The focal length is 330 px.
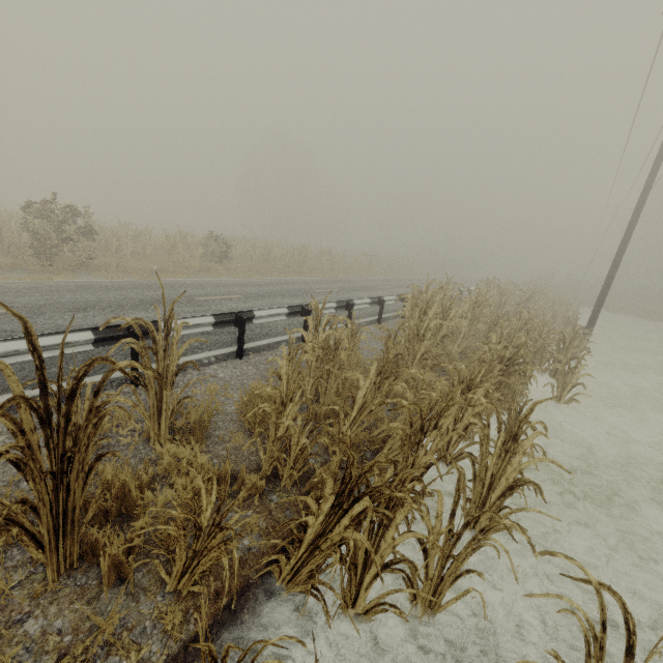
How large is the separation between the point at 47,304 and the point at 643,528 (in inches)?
459

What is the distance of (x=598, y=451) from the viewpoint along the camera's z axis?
6.62 metres

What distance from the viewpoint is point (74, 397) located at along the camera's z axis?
6.82ft

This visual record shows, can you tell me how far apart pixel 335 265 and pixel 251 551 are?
25.6 metres

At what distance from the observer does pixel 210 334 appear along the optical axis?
7406mm

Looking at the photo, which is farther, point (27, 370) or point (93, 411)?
point (27, 370)

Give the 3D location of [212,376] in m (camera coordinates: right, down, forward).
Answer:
(-2.11, 0.80, 5.89)

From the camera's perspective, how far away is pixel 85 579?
8.08 ft

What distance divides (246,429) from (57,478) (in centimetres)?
247

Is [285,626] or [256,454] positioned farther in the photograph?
[256,454]

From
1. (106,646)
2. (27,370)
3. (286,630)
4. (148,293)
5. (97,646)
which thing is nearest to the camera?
(97,646)

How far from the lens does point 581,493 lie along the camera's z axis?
5.22m

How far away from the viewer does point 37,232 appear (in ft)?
38.6

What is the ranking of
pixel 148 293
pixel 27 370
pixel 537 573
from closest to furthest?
1. pixel 537 573
2. pixel 27 370
3. pixel 148 293

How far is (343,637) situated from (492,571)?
6.12 ft

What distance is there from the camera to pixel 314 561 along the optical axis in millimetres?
2549

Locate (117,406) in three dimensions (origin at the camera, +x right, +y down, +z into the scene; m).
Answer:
(-1.39, 0.49, 2.16)

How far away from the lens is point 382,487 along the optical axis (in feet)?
7.72

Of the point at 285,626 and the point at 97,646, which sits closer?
the point at 97,646

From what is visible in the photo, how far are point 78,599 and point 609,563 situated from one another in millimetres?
5499

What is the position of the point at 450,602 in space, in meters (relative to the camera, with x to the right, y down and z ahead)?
(0.99, 2.26, 2.76)

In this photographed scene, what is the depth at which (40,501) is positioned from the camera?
208 centimetres

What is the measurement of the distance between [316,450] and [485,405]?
2170 mm
